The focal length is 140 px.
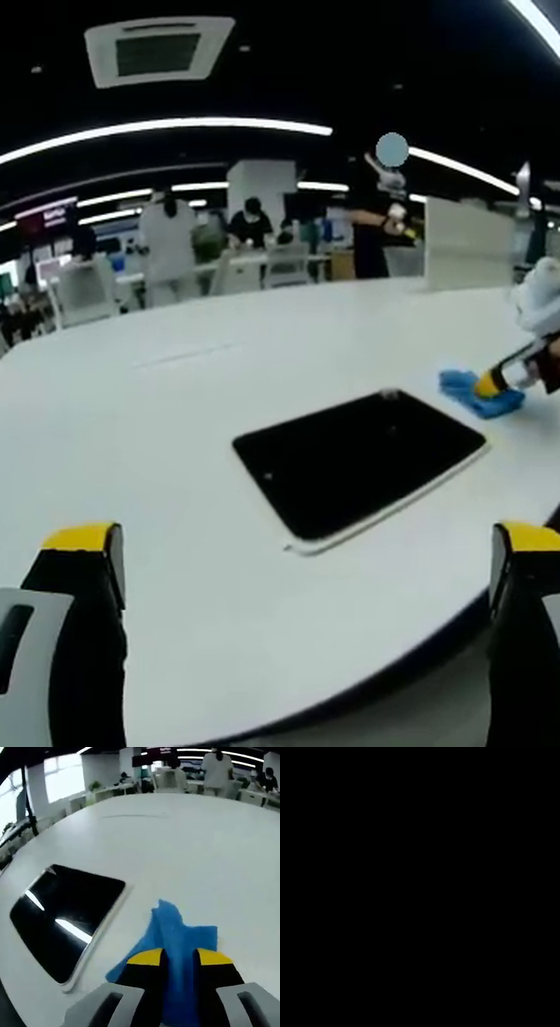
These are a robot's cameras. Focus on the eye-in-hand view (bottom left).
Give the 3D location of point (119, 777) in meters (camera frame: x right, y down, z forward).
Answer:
(-1.299, -5.090, 5.385)

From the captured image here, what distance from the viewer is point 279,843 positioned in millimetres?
237

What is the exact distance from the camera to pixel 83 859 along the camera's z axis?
29.2 cm

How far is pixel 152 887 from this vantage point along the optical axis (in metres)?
0.20

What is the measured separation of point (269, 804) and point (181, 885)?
3.18 meters

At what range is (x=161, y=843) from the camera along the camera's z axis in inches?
11.07

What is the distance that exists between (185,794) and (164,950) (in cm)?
100.7

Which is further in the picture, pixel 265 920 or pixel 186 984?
pixel 265 920

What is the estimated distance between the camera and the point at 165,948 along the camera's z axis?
0.351 feet

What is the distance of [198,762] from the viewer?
4.16m

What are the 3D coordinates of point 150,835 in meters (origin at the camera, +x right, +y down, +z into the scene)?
(0.021, -0.120, 0.321)

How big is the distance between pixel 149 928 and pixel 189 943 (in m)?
0.04

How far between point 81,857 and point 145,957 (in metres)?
0.27

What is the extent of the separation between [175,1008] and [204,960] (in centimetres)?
4.5

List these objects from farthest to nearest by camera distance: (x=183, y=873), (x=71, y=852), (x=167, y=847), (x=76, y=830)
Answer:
1. (x=76, y=830)
2. (x=71, y=852)
3. (x=167, y=847)
4. (x=183, y=873)

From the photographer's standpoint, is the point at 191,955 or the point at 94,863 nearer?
the point at 191,955

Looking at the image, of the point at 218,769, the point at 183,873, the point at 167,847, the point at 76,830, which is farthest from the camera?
the point at 218,769

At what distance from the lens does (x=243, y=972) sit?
9.1 centimetres

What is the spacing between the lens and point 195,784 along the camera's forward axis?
6.406 feet

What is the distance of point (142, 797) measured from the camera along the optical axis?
0.81 metres

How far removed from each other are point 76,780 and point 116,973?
20.732ft

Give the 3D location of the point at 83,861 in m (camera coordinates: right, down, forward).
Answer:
(-0.120, -0.051, 0.282)
